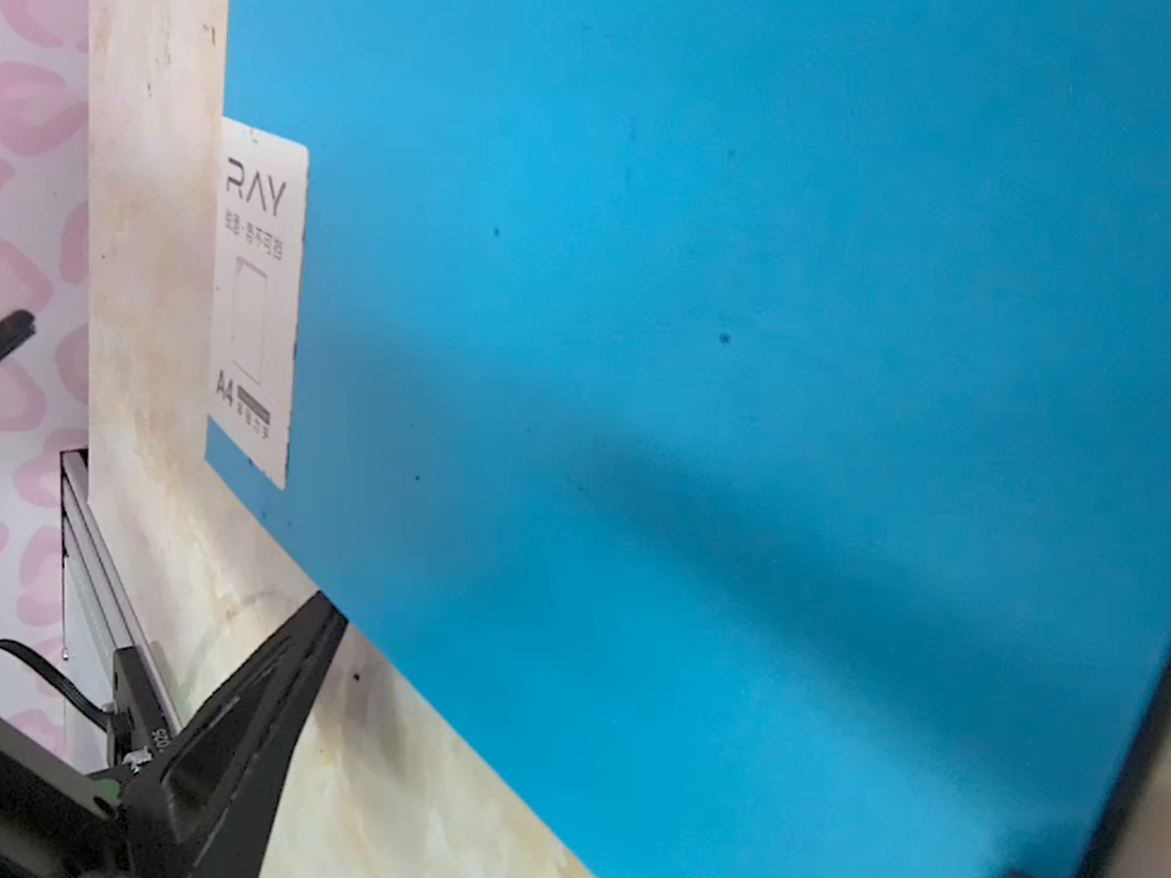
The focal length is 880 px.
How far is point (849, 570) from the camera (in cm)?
10.8
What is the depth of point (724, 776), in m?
0.126
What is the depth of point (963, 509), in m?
0.096
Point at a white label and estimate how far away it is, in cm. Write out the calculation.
Position in the image: (258, 232)
Opposite edges: (242, 449), (265, 134)
Span in pixels = √((265 - 242)² + (449 - 134)²) = 316 px
Real span ≈ 8.3 cm
Depth = focal length × real span / span in pixels = 880 × 8.3 / 316 = 23.1 cm
